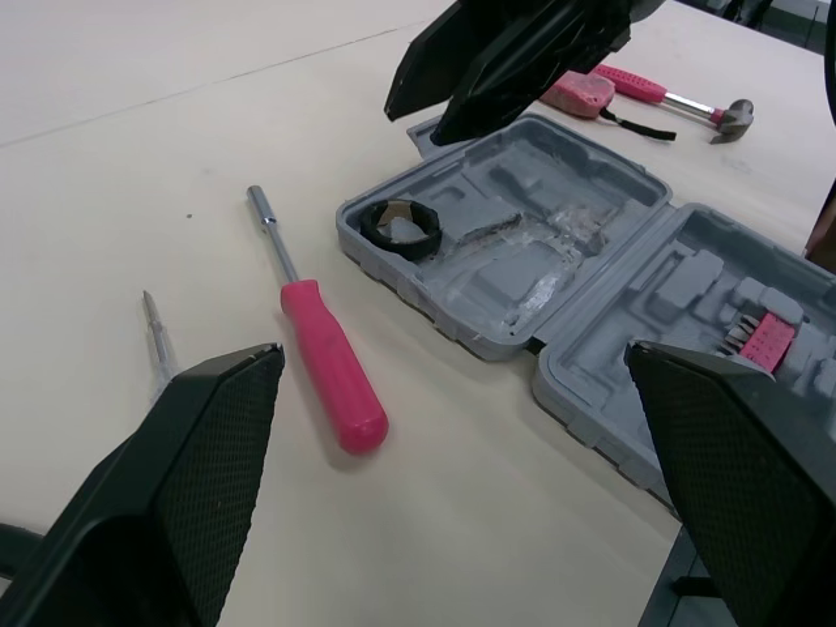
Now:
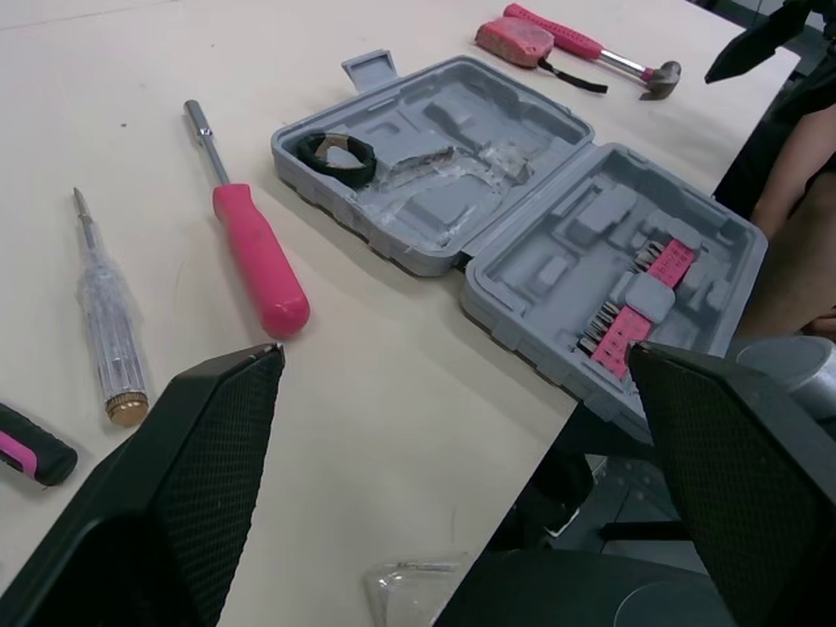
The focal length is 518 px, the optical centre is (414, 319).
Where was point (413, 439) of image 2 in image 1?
[486, 556]
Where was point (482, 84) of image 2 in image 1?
[547, 141]
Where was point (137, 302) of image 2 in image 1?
hidden
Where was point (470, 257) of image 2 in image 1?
[543, 344]
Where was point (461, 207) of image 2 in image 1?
[531, 280]
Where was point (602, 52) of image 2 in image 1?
[666, 95]
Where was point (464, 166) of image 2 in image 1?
[532, 232]
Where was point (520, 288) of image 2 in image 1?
[597, 373]
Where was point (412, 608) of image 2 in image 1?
out of view
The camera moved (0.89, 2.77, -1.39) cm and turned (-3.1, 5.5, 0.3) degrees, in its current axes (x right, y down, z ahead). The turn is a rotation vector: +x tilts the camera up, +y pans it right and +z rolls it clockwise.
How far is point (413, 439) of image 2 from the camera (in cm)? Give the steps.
In image 1: (486, 556)
Lens distortion: small
With the camera's turn undone = (486, 556) rotated by (3.1, -5.5, -0.3) degrees = (436, 521)
Disparity in y = 521 − 439 = 82 px
Pixels from centre = 521 − 319 = 202 px
Depth = (focal length × move down − pixels from centre × move ahead) / disparity = (518 × 2.77 − 202 × (-1.39)) / 82 = (1434.86 − (-280.78)) / 82 = 1715.64 / 82 = 20.9 cm
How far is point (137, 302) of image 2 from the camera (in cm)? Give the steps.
In image 1: hidden, so can't triangulate
Depth ≈ 21.8 cm
